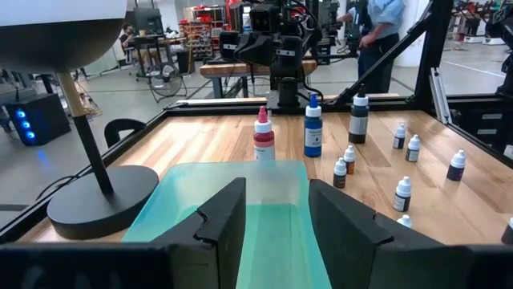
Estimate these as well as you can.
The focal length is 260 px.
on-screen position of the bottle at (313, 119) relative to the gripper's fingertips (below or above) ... above
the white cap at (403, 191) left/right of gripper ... right
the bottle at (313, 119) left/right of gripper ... right
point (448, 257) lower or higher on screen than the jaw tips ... lower
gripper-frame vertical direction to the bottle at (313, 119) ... down
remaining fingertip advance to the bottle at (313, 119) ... 37.3 cm
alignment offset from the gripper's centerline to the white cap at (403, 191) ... 17.8 cm right; 11.3 cm down
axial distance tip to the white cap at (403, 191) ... 20.1 cm
